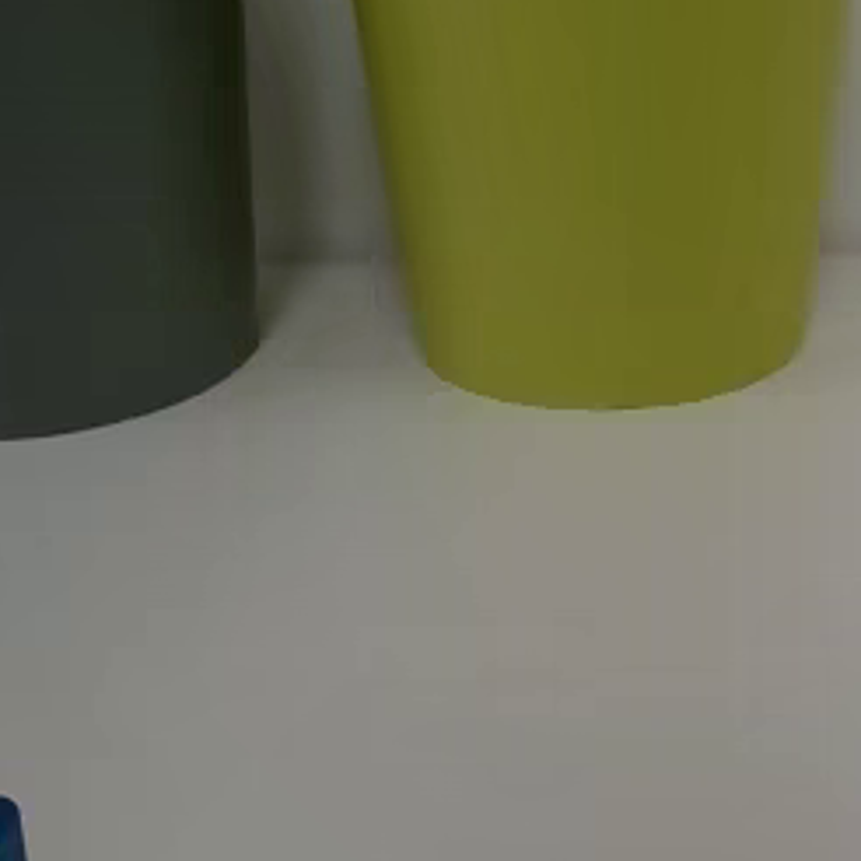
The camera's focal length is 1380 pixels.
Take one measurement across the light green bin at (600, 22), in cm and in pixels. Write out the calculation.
True size: about 16.7 cm
Opposite edges: (365, 62), (840, 42)
Apparent size = sqrt((840 - 365)^2 + (62 - 42)^2) = 475 px
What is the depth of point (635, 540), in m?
0.412
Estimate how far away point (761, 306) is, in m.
0.500
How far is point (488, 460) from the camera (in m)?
0.466
